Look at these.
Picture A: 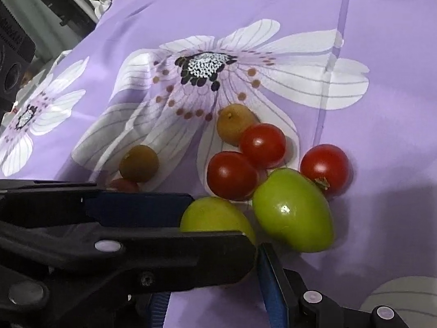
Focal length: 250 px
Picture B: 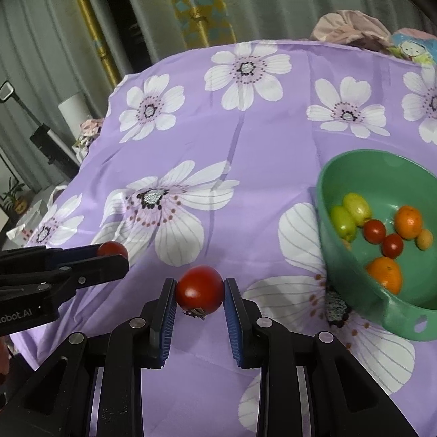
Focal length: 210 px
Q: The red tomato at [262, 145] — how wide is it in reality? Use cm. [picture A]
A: ~2.5 cm
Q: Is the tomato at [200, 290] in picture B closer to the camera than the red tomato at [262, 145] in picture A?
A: Yes
